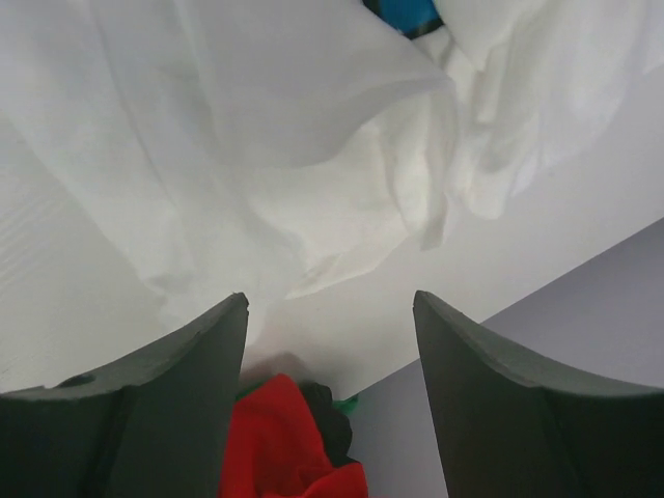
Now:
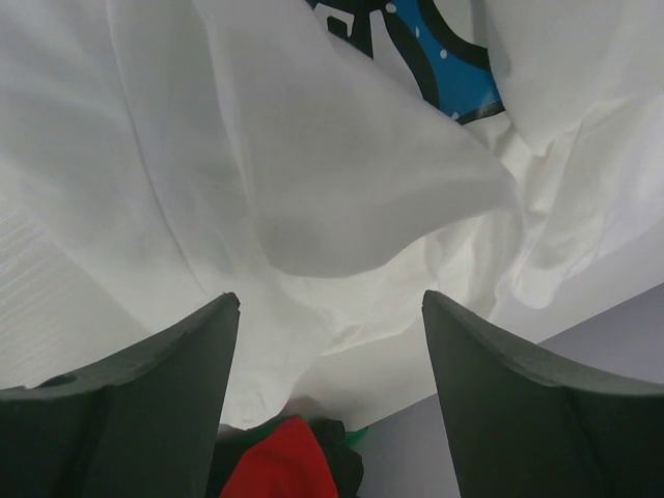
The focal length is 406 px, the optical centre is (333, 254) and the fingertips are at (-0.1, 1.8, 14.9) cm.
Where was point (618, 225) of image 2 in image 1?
[557, 130]
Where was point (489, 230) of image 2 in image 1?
[437, 135]
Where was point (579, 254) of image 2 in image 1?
[521, 156]
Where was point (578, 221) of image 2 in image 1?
[517, 123]
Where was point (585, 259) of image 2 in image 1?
[529, 166]
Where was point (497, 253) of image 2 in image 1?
[445, 157]
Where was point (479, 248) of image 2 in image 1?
[431, 158]
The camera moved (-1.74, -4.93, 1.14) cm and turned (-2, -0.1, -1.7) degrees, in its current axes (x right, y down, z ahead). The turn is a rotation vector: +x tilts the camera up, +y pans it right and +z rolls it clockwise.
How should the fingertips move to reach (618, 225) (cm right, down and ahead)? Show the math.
Same point in image 1: (557, 130)
Lens distortion: small
With the camera's turn undone = (557, 130) rotated by (2, 0.1, 1.7) degrees = (564, 121)
Parallax in y = 121 - 225 = -104 px
Pixels from centre = 121 - 254 = -133 px
Depth = (focal length * move down - pixels from centre * move ahead) / parallax = (406 * (-4.93) - (-133) * 1.14) / (-104) = (-2001.58 - (-151.62)) / (-104) = -1849.96 / (-104) = 17.8 cm
Right of the camera ~ 12.7 cm
Down from the camera ~ -1.3 cm
Offset = (right, down, depth) - fingertips = (12.7, -1.3, 17.8) - (-0.1, 1.8, 14.9) = (12.8, -3.1, 2.9) cm
Between the fingers? no
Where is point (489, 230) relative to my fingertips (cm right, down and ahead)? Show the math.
Same point in image 1: (437, 135)
Lens distortion: small
With the camera's turn undone = (437, 135) rotated by (2, 0.1, 1.7) degrees = (443, 123)
Parallax in y = 123 - 230 = -107 px
Pixels from centre = 123 - 254 = -131 px
Depth = (focal length * move down - pixels from centre * move ahead) / parallax = (406 * (-4.93) - (-131) * 1.14) / (-107) = (-2001.58 - (-149.34)) / (-107) = -1852.24 / (-107) = 17.3 cm
Right of the camera = (x - centre x) * depth / focal length = (489 - 333) * 17.3 / 406 = 6.6 cm
Down from the camera = (y - centre y) * depth / focal length = (230 - 254) * 17.3 / 406 = -1.0 cm
Offset = (right, down, depth) - fingertips = (6.6, -1.0, 17.3) - (-0.1, 1.8, 14.9) = (6.7, -2.8, 2.4) cm
Between the fingers? no
